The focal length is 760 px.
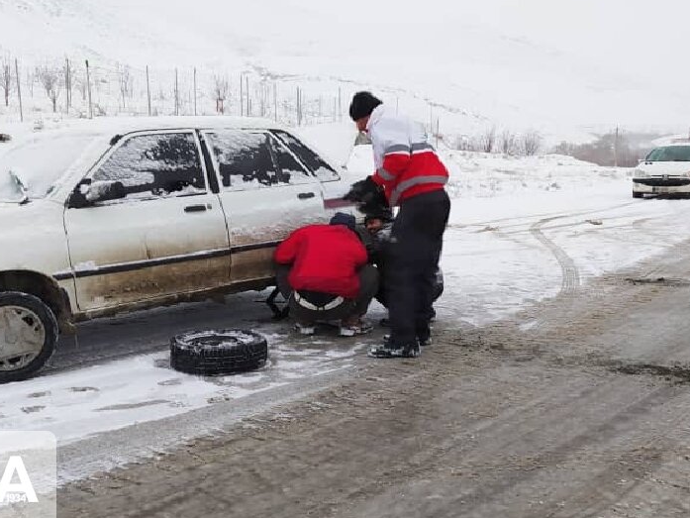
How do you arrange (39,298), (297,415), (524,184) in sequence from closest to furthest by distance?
(297,415)
(39,298)
(524,184)

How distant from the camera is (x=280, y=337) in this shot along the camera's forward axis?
19.6 feet

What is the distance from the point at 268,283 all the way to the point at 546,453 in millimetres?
3061

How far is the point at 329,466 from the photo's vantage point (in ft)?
11.7

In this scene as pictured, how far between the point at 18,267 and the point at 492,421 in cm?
305

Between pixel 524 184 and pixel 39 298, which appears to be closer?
pixel 39 298

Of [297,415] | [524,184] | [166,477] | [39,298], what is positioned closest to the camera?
[166,477]

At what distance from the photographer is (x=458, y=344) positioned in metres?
5.72

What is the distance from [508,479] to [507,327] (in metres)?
2.91

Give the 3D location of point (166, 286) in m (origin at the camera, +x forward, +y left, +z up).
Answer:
(5.58, 1.28, -0.20)

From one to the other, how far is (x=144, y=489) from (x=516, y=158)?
115 feet

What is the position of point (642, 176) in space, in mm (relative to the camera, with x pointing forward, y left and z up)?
(18977, -7516, 2069)

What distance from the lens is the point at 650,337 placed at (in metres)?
5.82

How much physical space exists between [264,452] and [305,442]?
224mm

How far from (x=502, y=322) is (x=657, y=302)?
179 cm

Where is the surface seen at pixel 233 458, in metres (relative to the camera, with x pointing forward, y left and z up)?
(3.70, 0.54, -0.97)

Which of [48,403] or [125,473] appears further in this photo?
[48,403]

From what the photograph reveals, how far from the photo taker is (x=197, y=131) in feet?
19.6

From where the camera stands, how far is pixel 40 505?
3.29m

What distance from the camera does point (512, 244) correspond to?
11105mm

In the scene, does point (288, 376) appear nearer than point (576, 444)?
No

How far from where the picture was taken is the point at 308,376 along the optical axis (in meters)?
4.97

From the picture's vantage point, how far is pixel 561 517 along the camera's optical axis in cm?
303
